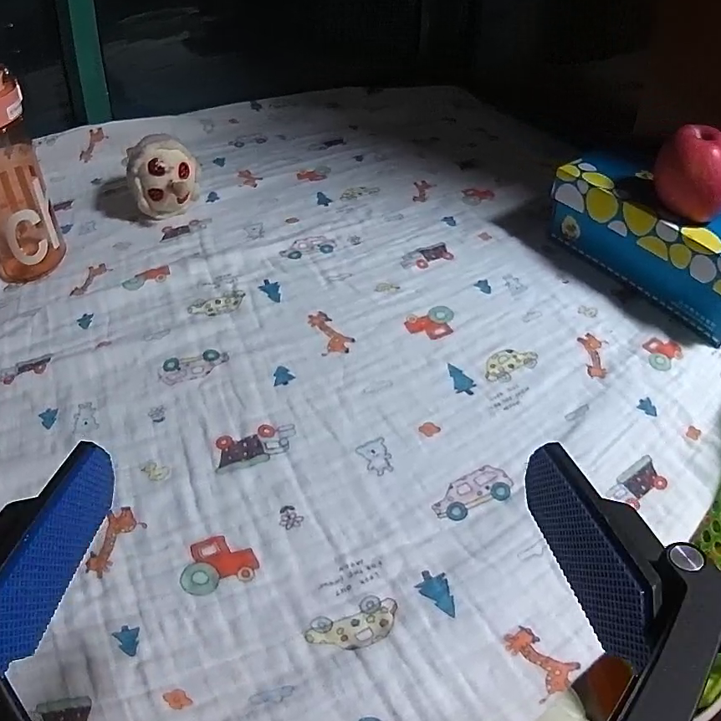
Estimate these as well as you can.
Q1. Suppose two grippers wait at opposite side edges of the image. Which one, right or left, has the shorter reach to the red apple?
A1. right

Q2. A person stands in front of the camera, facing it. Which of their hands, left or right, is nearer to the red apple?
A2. left

